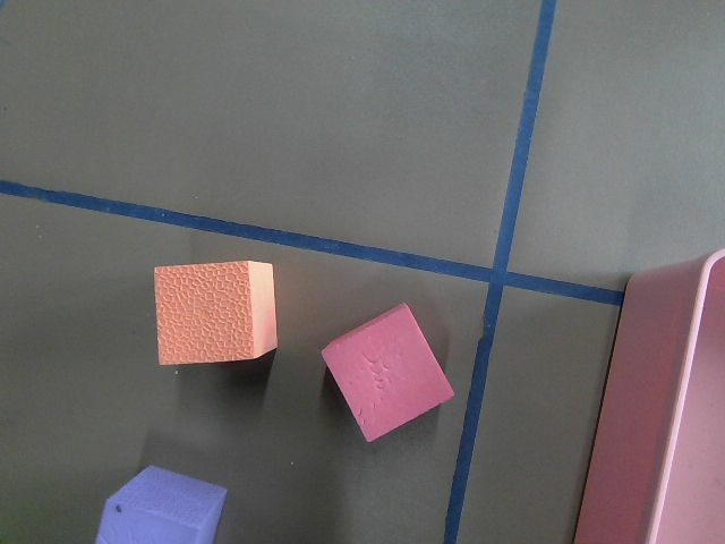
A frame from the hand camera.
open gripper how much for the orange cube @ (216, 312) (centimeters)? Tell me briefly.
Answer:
That'd be about 7.8 centimeters.
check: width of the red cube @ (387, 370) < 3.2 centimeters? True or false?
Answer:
False.
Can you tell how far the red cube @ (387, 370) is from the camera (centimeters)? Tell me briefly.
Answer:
Roughly 31.5 centimeters.
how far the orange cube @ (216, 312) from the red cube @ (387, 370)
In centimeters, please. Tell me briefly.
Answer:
10.9 centimeters
